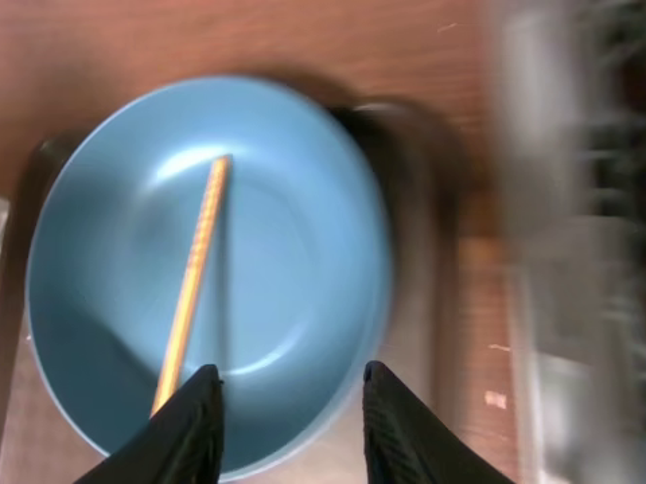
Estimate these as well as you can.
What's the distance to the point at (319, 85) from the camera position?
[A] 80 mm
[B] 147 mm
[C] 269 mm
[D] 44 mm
C
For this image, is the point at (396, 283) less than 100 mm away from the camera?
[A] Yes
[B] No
B
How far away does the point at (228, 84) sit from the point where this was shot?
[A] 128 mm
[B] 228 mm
B
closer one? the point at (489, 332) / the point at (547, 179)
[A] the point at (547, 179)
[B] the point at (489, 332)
A
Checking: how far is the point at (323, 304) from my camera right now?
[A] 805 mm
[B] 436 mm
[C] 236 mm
C
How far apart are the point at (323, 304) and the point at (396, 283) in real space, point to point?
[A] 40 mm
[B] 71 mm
A
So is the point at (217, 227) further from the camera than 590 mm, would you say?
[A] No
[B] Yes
A
